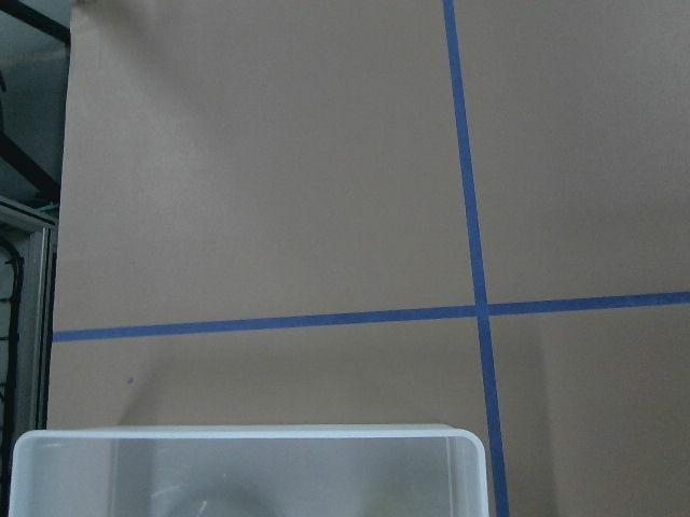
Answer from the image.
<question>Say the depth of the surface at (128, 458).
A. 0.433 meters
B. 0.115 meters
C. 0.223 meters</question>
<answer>A. 0.433 meters</answer>
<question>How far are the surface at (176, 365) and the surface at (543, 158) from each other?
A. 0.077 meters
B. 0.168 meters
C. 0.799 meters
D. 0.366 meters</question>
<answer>D. 0.366 meters</answer>
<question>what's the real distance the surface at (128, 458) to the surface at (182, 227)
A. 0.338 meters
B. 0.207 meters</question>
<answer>B. 0.207 meters</answer>
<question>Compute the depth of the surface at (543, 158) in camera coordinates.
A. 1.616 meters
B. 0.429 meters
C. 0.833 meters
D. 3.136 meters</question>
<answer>B. 0.429 meters</answer>
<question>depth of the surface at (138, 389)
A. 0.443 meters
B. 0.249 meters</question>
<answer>A. 0.443 meters</answer>
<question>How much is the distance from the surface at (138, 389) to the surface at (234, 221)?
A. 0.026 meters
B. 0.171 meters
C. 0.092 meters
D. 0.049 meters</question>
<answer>B. 0.171 meters</answer>
